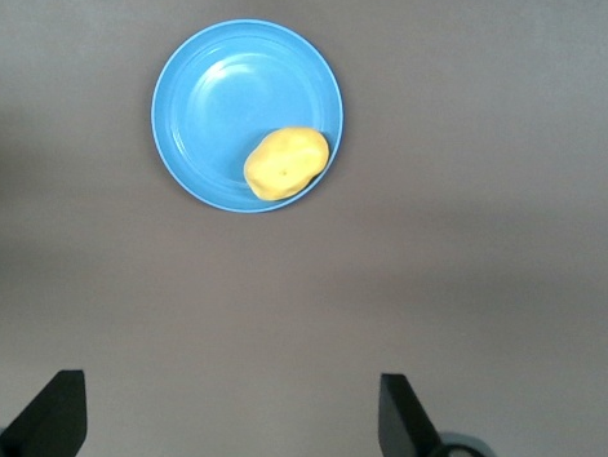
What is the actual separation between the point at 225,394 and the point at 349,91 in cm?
39.2

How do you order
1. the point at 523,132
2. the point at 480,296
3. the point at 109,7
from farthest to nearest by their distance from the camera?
1. the point at 480,296
2. the point at 523,132
3. the point at 109,7

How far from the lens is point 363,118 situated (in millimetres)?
542

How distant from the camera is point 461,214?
1.890 feet

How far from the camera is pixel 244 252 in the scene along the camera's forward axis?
575mm

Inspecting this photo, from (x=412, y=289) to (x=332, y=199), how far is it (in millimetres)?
144

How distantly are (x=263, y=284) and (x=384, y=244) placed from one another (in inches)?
5.75

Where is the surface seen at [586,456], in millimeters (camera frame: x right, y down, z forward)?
(357, 288, 669)

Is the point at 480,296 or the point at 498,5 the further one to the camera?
the point at 480,296

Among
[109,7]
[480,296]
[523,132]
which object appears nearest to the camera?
[109,7]

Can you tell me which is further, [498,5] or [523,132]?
[523,132]

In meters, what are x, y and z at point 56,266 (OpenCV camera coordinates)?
(-0.290, 0.045, 0.568)

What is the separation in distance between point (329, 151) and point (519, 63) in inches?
8.71

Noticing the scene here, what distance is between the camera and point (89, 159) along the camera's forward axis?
53.7 centimetres

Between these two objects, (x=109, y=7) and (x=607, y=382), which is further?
(x=607, y=382)

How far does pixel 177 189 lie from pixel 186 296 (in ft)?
0.42

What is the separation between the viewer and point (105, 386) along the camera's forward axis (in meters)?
0.61

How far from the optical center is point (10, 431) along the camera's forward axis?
0.373ft

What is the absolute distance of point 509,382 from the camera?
25.04 inches

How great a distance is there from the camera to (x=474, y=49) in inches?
20.81

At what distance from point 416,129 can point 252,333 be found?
30.2cm

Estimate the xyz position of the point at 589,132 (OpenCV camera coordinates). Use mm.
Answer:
(311, -106, 559)

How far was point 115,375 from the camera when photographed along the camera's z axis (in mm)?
608
